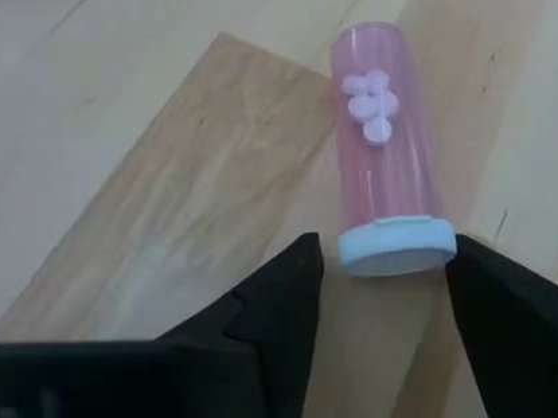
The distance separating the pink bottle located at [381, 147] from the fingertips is 27 mm.
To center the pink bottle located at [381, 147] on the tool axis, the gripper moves 1 mm left and 27 mm up.
